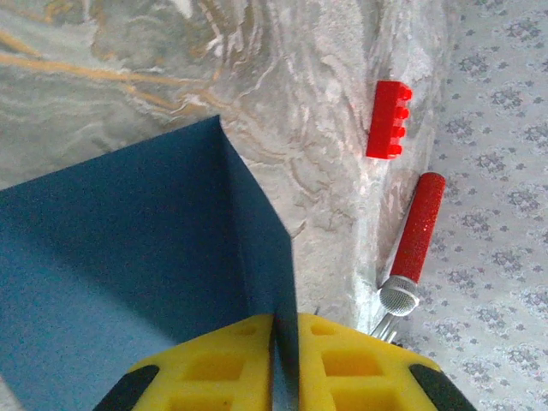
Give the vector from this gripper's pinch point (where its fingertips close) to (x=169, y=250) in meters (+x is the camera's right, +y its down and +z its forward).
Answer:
(-0.042, -0.018, 0.033)

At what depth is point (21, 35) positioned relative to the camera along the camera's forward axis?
0.07 meters

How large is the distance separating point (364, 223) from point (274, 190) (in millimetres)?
181

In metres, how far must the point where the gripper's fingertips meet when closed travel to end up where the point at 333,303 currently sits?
0.23

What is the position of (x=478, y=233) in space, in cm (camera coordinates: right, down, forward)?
(38.5, 5.3, 64.2)

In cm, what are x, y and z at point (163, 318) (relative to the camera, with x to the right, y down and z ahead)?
(-4.5, 4.4, 13.0)

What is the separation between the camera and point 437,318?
693 millimetres

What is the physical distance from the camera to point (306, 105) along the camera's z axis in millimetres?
189

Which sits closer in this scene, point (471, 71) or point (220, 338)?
point (220, 338)

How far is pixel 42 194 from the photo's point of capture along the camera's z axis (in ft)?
0.28

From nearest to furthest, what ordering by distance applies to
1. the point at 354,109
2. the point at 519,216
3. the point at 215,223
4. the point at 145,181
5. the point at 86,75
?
the point at 86,75 < the point at 145,181 < the point at 215,223 < the point at 354,109 < the point at 519,216

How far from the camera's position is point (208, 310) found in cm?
15.1

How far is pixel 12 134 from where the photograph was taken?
0.08 metres

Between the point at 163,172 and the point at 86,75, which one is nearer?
the point at 86,75

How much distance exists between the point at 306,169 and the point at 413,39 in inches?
9.29

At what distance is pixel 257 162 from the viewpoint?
6.34 inches

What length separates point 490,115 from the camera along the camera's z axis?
0.61 meters

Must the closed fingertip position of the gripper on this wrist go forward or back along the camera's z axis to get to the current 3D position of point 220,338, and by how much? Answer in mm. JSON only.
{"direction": "back", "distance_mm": 18}

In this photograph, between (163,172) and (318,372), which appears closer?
(318,372)

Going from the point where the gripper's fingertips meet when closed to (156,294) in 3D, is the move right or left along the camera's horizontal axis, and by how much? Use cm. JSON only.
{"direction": "left", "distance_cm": 4.7}

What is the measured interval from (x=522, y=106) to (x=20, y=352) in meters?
0.74

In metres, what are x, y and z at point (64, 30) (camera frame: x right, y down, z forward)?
(-0.052, -0.043, 0.081)

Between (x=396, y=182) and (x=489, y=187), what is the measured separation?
0.33 m

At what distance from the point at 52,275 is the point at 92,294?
1.5cm

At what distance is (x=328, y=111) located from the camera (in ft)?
0.70

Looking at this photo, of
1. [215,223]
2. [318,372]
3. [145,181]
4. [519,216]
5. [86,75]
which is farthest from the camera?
[519,216]

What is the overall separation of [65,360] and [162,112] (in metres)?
0.08
